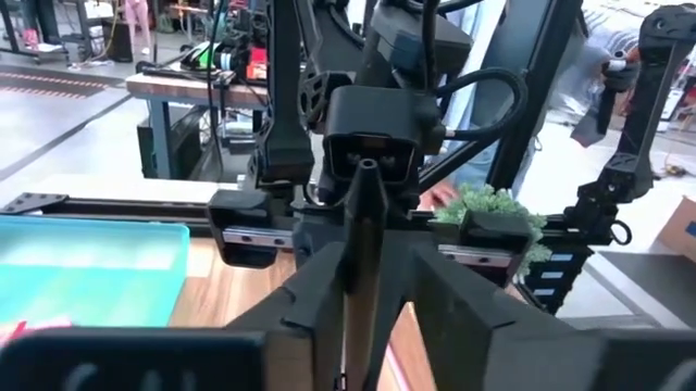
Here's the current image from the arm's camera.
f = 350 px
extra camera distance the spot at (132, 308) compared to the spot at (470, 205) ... 0.178 m
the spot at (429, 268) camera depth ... 0.086 m
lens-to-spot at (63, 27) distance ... 3.777 m
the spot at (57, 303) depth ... 0.387 m
